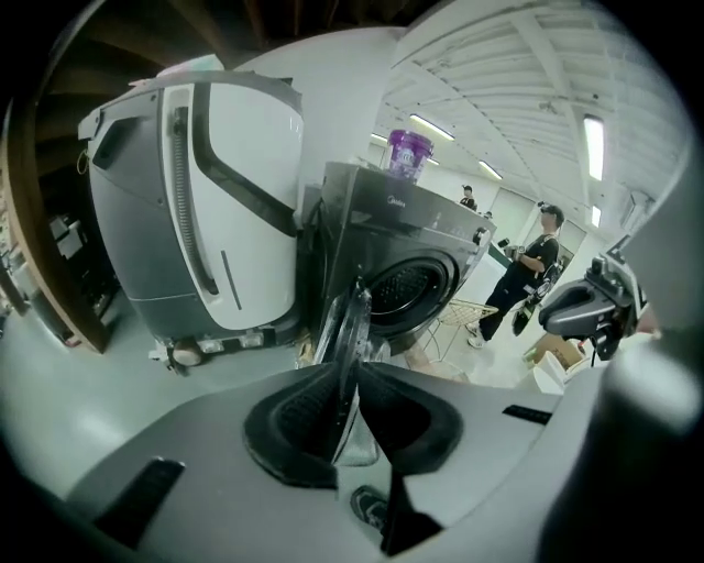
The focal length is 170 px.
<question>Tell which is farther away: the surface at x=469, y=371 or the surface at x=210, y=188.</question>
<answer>the surface at x=469, y=371</answer>
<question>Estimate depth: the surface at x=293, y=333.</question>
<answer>76.7 cm</answer>
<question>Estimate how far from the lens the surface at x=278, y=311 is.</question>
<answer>65.4 cm</answer>
